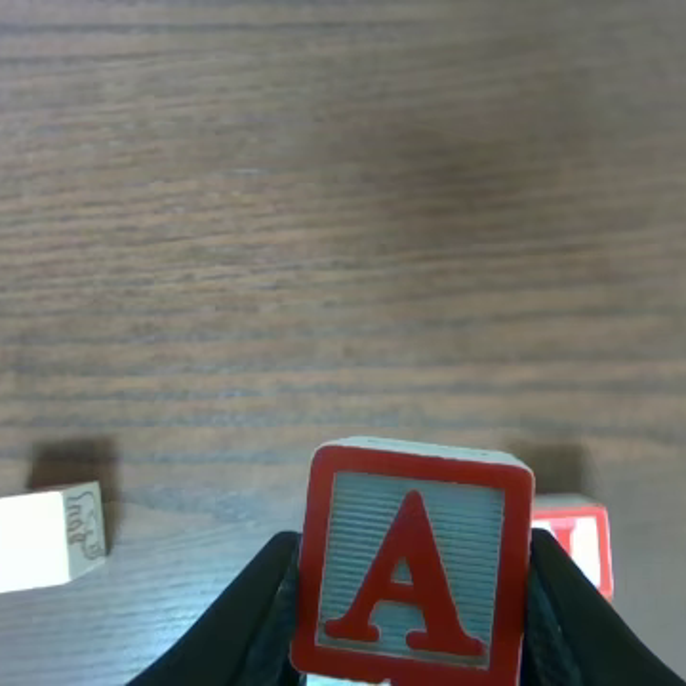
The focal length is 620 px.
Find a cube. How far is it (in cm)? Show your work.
Pixel: (40, 534)
Edges: (31, 494), (46, 586)
Apparent size = sqrt((46 - 31)^2 + (586 - 494)^2) = 93 px
Physical size: about 3.1 cm
Distance = focal length * physical size / apparent size = 620 * 3.1 / 93 = 20.7 cm
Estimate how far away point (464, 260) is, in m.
0.25
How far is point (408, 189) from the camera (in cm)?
25.0
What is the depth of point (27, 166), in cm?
24.7
